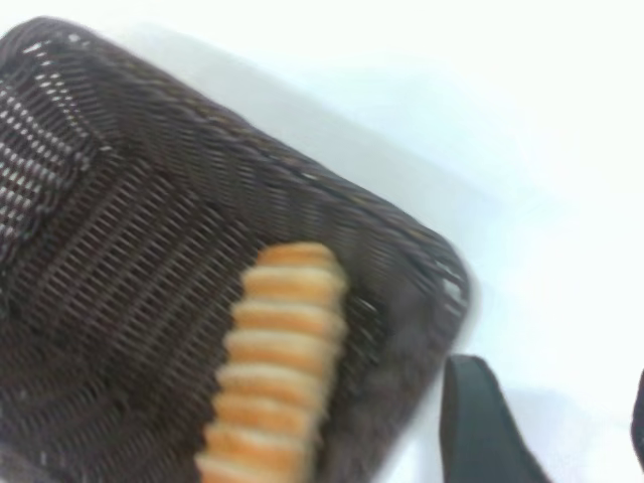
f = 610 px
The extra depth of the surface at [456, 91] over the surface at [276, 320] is 0.09 metres.
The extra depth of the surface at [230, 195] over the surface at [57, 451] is 0.07 metres.
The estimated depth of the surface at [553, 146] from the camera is 0.39 metres.
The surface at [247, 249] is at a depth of 0.39 metres.
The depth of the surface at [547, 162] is 0.38 metres.
